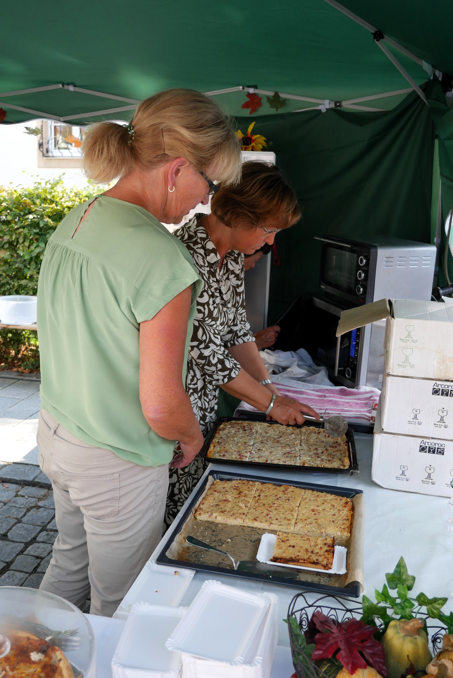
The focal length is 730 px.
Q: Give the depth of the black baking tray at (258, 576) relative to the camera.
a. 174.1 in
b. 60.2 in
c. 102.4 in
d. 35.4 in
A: b
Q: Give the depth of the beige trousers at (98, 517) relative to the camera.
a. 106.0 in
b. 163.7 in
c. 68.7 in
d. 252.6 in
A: c
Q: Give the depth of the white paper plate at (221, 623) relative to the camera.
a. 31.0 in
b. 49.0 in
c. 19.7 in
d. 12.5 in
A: b
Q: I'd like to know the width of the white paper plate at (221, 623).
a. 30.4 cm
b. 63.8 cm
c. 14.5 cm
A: c
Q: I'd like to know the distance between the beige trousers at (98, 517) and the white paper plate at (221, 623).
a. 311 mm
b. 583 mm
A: b
